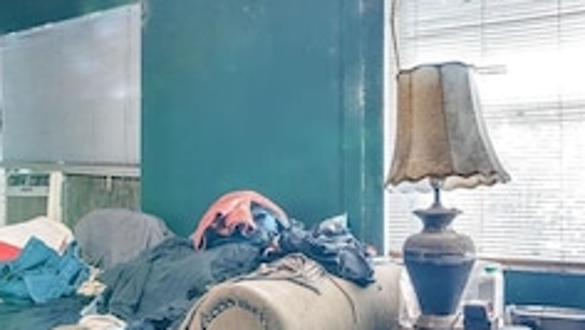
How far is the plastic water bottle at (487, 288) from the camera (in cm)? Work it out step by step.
Edges: (497, 262), (497, 324)
True size: about 20.3 cm
Apparent size = 324 - 262 = 62 px
Focal length: about 780 px
Distance = focal length * true size / apparent size = 780 * 20.3 / 62 = 255.4 cm
